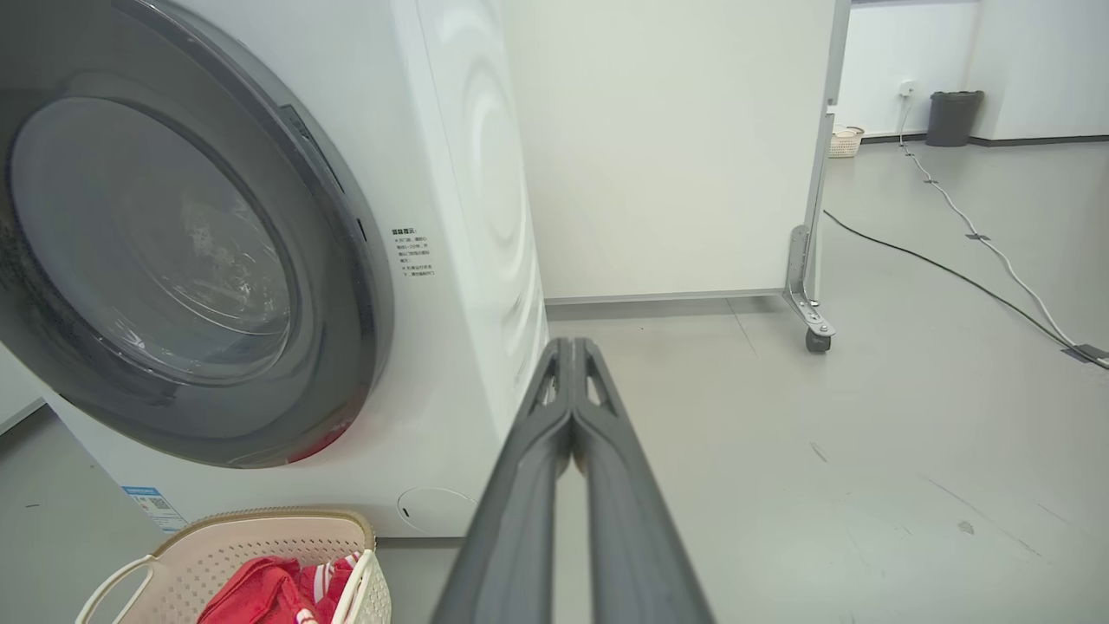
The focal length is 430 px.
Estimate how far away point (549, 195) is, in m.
0.856
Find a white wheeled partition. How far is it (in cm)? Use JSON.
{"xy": [658, 146], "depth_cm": 78.2}
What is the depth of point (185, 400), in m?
0.423
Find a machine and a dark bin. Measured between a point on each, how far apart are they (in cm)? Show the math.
Machine: at (450, 217), depth ≈ 33.7 cm
Dark bin: at (952, 118), depth ≈ 208.3 cm
Gap across the image ≈ 232.9 cm
Depth gap = 208.3 − 33.7 = 174.6 cm
Straight-line distance = √(gap across the image² + depth gap²) = √(232.9² + 174.6²) = 291.1 cm
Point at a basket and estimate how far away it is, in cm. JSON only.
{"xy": [208, 537], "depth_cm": 47.7}
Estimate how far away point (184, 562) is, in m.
0.463
